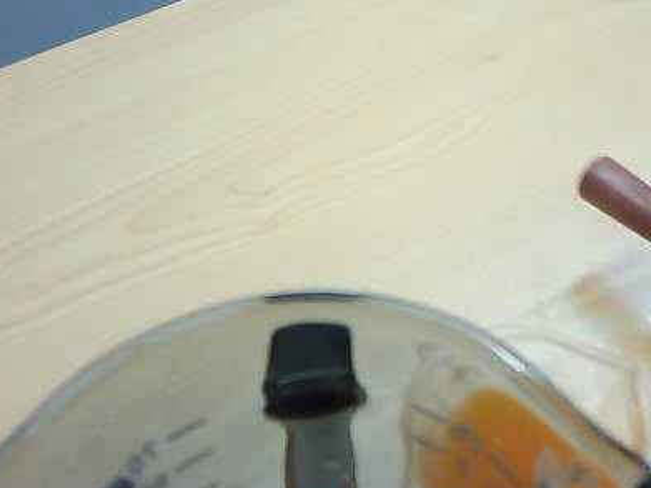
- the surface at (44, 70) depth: 47 cm
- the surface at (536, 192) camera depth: 33 cm
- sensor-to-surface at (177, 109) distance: 42 cm
